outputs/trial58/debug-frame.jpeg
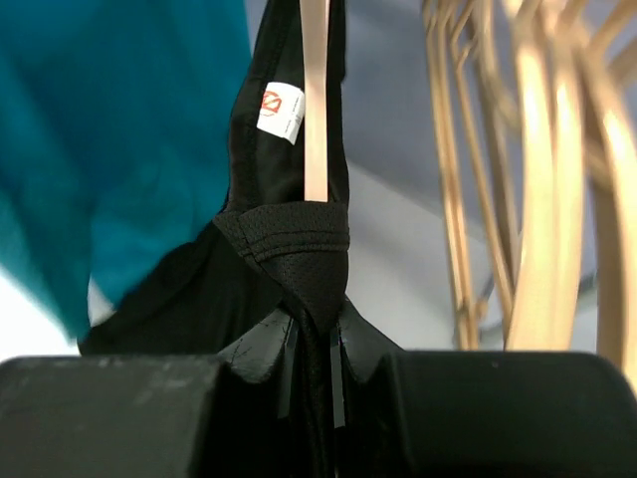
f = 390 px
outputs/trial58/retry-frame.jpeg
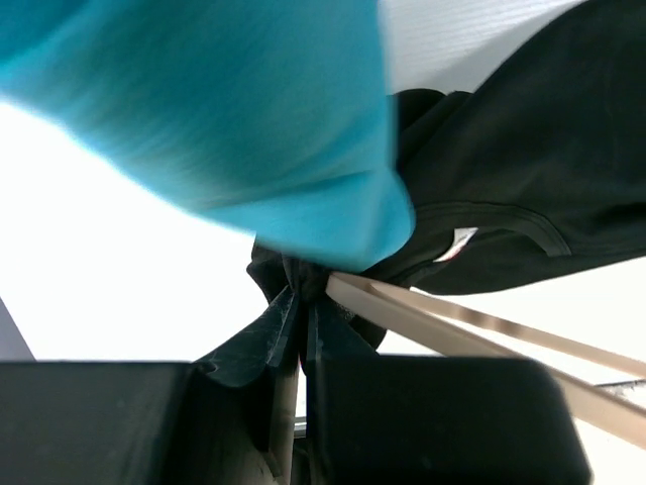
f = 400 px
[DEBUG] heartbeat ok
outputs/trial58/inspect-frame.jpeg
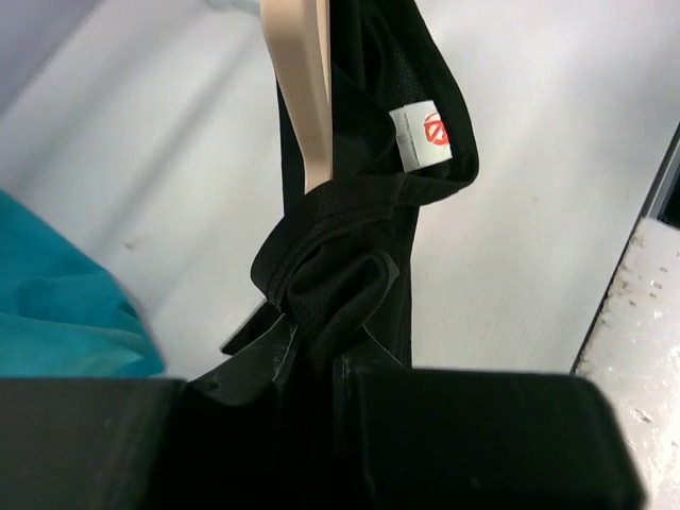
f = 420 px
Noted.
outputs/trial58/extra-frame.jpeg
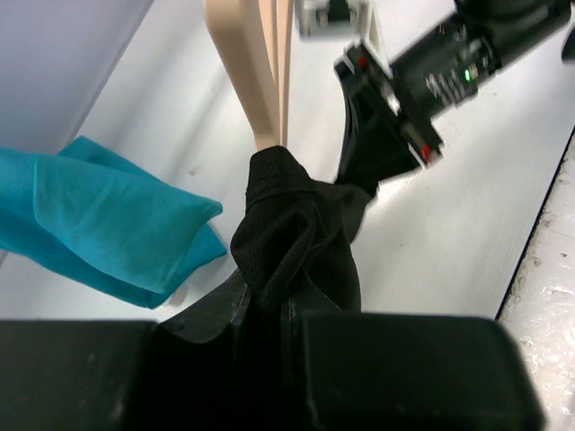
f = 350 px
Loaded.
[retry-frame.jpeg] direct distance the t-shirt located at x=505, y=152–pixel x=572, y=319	8.0 inches
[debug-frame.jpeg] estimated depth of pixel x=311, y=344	4.2 inches
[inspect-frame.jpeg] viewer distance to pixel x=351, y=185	4.6 inches
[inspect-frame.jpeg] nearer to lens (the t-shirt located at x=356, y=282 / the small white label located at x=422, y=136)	the t-shirt
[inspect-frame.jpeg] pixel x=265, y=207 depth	17.4 inches
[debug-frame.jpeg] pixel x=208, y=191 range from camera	22.1 inches
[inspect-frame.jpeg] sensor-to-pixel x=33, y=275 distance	16.3 inches
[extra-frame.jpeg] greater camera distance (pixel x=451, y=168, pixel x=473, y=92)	pixel x=451, y=168
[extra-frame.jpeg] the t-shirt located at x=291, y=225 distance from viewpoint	4.5 inches
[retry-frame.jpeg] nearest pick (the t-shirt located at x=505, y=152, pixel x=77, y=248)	the t-shirt located at x=505, y=152
